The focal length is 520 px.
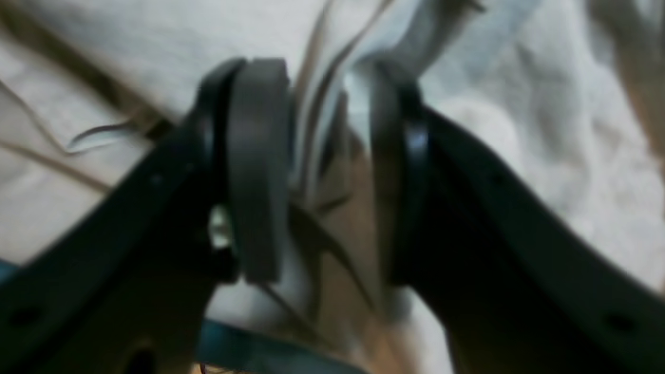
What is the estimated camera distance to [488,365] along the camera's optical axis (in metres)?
0.08

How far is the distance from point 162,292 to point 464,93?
8.8cm

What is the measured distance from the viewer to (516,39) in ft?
0.41

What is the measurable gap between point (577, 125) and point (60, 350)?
118 millimetres

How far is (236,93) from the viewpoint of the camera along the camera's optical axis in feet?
0.29

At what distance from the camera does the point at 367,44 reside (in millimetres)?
113

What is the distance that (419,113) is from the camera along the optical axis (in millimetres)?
88

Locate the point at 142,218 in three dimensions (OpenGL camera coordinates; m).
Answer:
(-0.026, -0.004, -0.073)

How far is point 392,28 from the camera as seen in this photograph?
0.11 meters

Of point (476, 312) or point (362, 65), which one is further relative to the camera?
point (362, 65)

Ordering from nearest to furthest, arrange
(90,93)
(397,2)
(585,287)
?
(585,287)
(397,2)
(90,93)

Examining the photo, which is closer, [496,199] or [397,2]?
[496,199]

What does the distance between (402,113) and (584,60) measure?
6.5cm

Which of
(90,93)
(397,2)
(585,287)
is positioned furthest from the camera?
(90,93)

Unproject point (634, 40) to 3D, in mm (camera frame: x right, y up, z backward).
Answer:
(71, 35, -120)

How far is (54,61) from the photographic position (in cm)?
15.2

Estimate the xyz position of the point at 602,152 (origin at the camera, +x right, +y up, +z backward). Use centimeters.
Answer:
(6.7, 0.9, -13.1)

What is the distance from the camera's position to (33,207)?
16.9 centimetres

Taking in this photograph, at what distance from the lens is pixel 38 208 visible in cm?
16.9

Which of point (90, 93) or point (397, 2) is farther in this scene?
point (90, 93)

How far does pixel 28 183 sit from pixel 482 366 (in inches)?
5.95

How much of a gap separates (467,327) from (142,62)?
0.09m
